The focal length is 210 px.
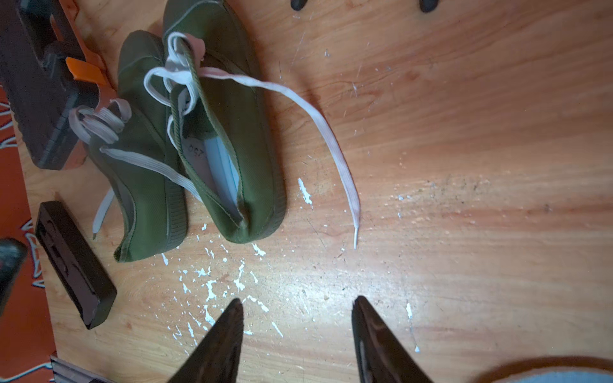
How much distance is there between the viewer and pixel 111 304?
401 millimetres

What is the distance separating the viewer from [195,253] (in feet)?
0.992

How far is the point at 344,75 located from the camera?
20.1 cm

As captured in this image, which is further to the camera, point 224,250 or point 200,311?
point 200,311

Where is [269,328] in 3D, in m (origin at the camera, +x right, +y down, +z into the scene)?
(-0.037, 0.160, 0.261)

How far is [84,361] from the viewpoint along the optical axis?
47.4 cm

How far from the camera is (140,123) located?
9.59 inches

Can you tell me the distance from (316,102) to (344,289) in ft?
0.585

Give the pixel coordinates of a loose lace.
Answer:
(331,139)

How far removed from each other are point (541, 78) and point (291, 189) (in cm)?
20.8

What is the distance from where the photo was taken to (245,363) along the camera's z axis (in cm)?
28.0

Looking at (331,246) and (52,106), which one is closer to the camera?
(331,246)

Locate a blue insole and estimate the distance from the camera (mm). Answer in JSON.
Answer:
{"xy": [222, 162], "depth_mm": 232}

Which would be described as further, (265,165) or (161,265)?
(161,265)

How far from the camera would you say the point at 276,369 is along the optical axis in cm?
26.2

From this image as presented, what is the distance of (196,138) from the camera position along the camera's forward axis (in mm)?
224

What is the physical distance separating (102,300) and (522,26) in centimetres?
62.3

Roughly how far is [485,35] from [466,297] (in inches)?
7.47

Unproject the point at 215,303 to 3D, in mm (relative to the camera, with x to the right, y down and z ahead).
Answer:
(-115, 149, 294)
